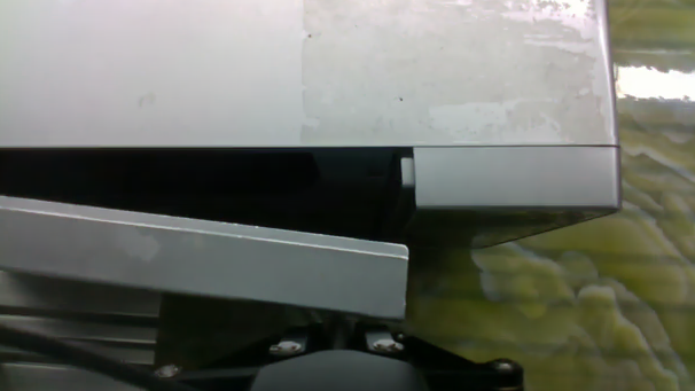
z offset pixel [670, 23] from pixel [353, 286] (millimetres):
312
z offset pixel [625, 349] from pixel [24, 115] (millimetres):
232
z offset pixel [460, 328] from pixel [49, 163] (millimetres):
220
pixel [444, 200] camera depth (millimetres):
197
